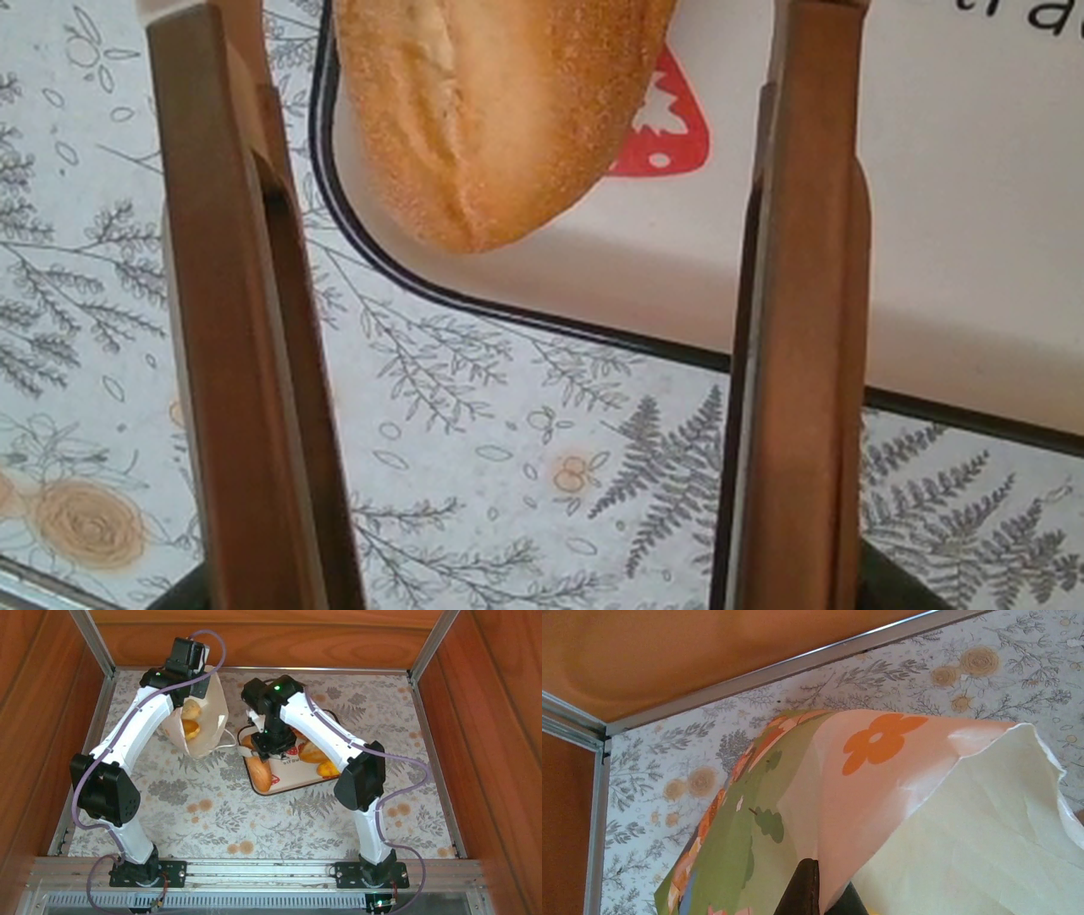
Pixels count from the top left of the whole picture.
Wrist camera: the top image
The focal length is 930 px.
The TCP must translate sideways to align with the tray at pixel (943, 214), by 0.103m to the right.
The approach depth from the fingertips to the tray at pixel (943, 214) is about 0.138m.
